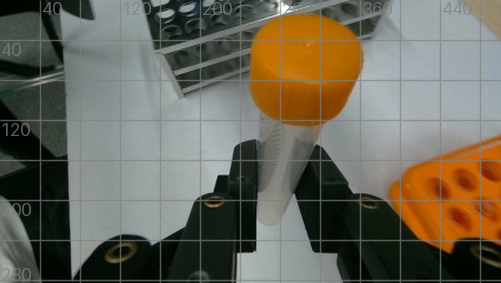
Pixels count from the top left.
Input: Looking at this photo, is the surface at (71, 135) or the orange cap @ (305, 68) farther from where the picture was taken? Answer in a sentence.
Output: The surface at (71, 135) is more distant.
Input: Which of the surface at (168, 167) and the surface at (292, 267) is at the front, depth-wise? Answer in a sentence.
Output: The surface at (292, 267) is closer.
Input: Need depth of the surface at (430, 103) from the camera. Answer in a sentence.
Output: The camera is 27.0 centimetres from the surface at (430, 103).
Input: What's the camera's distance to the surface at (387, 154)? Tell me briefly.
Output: About 24.7 centimetres.
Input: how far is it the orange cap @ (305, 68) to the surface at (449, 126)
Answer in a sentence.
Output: That's roughly 28.8 centimetres.
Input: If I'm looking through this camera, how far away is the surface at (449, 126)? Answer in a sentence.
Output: It's 25.7 centimetres away.
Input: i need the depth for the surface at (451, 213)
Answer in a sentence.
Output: It's roughly 18.0 centimetres from the lens.
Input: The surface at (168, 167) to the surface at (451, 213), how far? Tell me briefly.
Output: Best guess: 23.6 centimetres.
